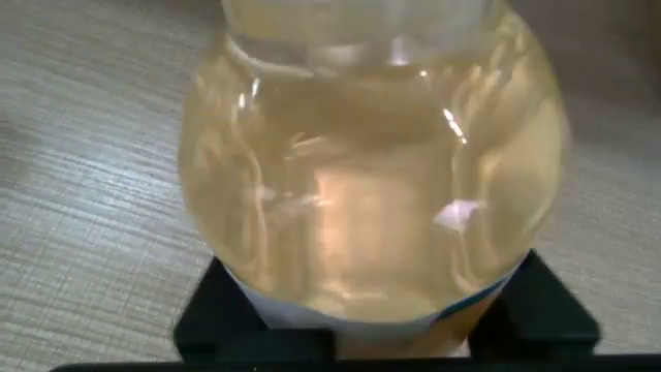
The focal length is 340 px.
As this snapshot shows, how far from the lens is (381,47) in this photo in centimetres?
18.7

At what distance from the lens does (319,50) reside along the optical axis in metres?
0.183

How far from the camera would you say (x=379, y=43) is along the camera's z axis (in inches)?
7.36

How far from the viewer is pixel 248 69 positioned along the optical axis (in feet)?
0.587

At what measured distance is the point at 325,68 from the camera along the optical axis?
0.597ft

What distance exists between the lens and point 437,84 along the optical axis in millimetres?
183

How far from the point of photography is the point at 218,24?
18.8cm

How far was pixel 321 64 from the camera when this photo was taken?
7.17 inches

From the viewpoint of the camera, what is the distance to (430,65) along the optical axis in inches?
7.32
